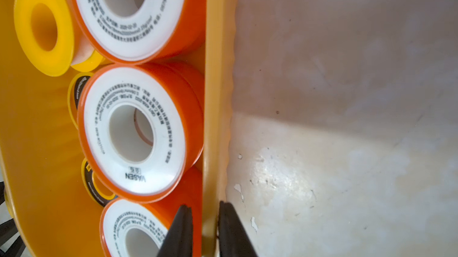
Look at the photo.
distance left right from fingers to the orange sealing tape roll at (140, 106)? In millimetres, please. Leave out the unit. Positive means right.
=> -35
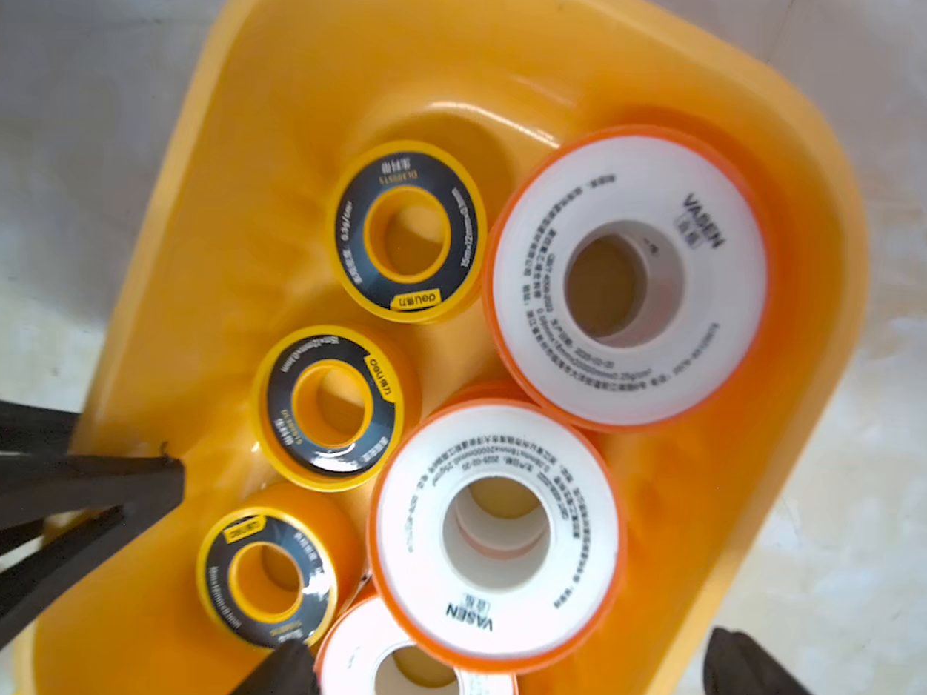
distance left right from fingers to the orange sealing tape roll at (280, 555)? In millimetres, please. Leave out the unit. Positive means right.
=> -89
